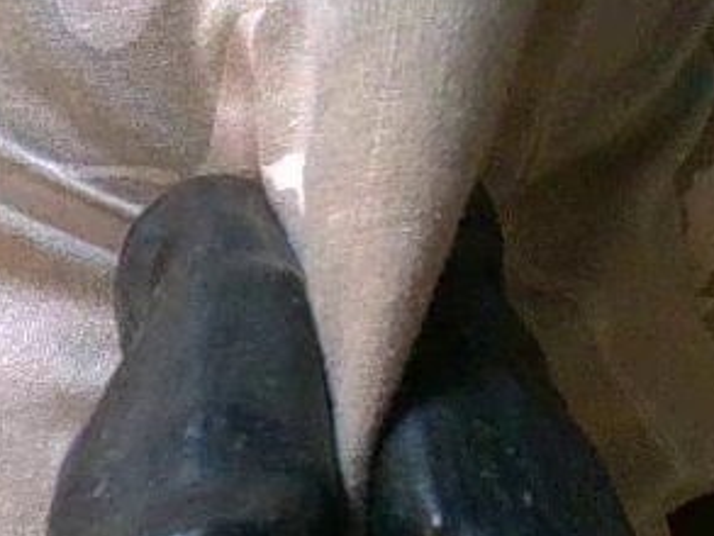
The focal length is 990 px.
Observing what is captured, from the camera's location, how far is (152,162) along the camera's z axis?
0.294ft

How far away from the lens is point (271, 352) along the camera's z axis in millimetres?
58

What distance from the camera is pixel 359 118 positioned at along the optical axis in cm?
6.2

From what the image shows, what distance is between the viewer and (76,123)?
91 mm

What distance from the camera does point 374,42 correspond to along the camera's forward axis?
0.062m

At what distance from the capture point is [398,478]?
0.181 feet

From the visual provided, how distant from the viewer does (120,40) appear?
89 millimetres

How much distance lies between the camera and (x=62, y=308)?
94 millimetres

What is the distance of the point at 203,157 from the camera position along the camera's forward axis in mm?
87
